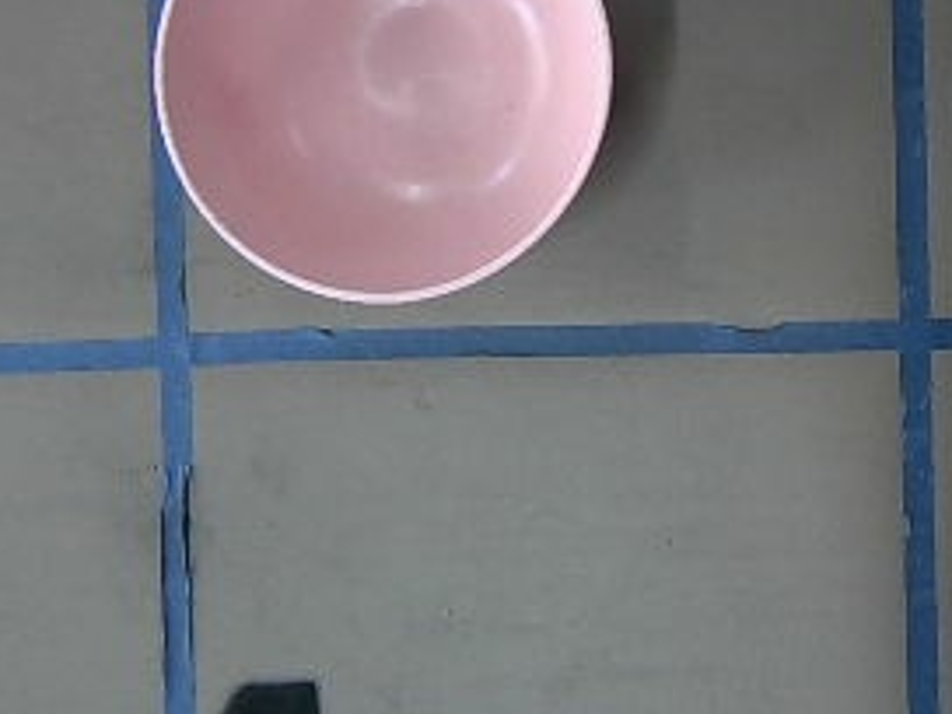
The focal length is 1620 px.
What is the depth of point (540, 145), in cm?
50.1
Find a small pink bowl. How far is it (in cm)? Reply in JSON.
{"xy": [379, 68], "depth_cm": 51.6}
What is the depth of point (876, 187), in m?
0.51
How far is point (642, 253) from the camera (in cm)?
51.6
